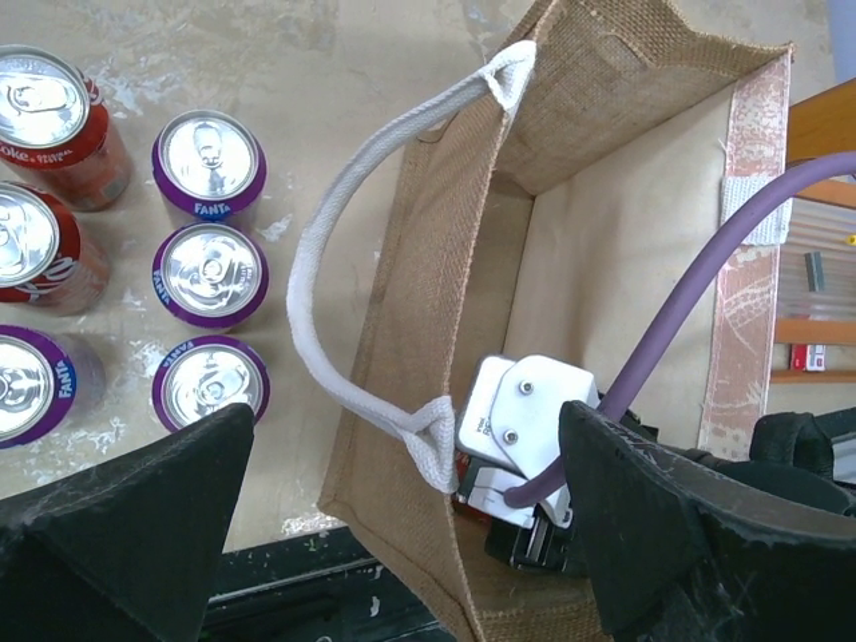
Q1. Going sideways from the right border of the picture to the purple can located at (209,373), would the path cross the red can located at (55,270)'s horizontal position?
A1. no

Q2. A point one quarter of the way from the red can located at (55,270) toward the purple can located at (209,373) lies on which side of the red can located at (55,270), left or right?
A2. right

